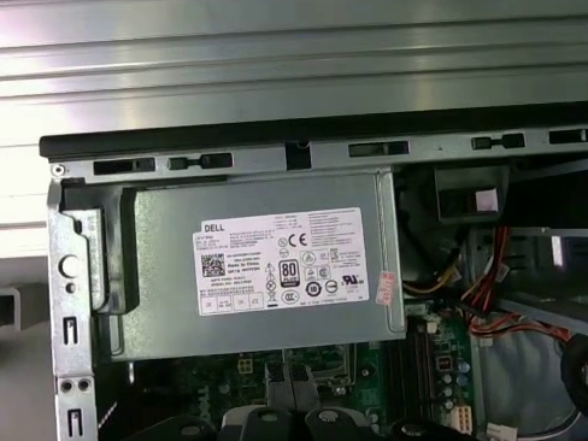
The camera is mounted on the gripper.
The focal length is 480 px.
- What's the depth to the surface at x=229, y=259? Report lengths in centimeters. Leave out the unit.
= 21.5
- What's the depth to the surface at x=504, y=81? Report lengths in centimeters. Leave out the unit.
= 39.9
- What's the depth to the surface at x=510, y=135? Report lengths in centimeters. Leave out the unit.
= 22.0
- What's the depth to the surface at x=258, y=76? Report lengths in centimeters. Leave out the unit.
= 37.8
